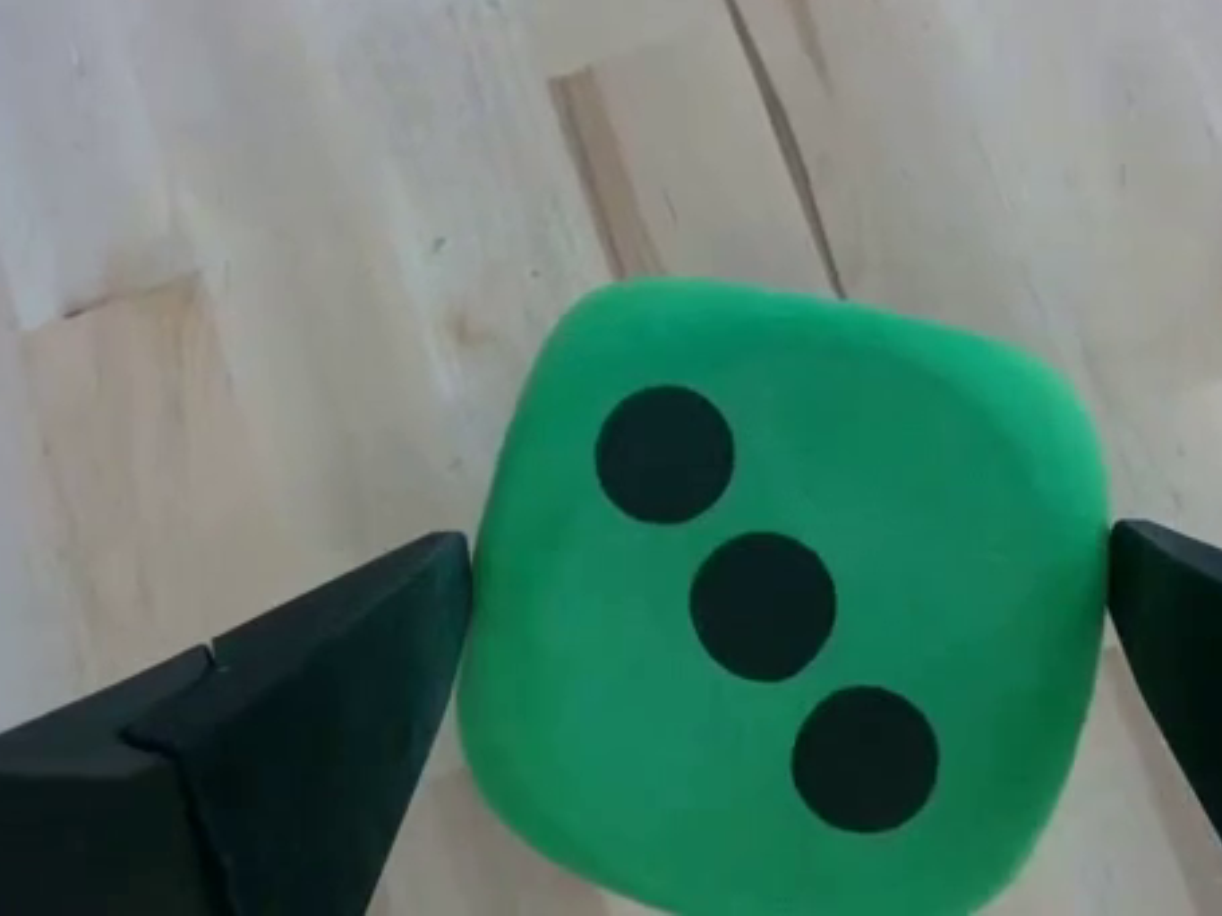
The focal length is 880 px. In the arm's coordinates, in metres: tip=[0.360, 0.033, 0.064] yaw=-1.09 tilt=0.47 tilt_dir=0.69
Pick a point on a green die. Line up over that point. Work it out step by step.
Green die: at (785, 581)
Going straight down, the gripper lands at: (810, 576)
Offset right in the image ≈ -0.003 m
Offset up in the image ≈ -0.001 m
Image right, in the arm's axes = (cos(yaw), sin(yaw)) = (cos(-1.09), sin(-1.09)) = (0.462, -0.887)
Image up, in the arm's axes = (-sin(yaw), cos(yaw)) = (0.887, 0.462)
Move = offset right × image right + offset up × image up = -0.003 × (0.462, -0.887) + (-0.001) × (0.887, 0.462) = (-0.002, 0.002) m
New position = tip + move = (0.360, 0.033) + (-0.002, 0.002) = (0.358, 0.035) m
Length of the move = √((-0.002)² + 0.002²) = 0.003 m
Already lined up (within 0.02 m)? 0.003 < 0.02, so yes
